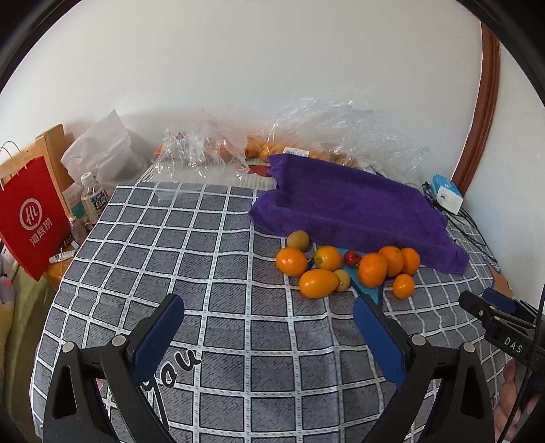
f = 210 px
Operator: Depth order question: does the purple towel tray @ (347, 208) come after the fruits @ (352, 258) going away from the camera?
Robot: yes
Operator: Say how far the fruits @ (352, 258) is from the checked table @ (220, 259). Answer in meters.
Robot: 0.158m
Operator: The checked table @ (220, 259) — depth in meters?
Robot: 0.237m
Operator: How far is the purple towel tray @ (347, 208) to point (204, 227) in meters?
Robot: 0.235m
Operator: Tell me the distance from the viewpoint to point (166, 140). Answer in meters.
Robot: 0.347m
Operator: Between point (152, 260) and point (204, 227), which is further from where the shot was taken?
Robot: point (204, 227)
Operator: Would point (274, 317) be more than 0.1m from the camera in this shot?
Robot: yes
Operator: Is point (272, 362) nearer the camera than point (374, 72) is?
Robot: yes
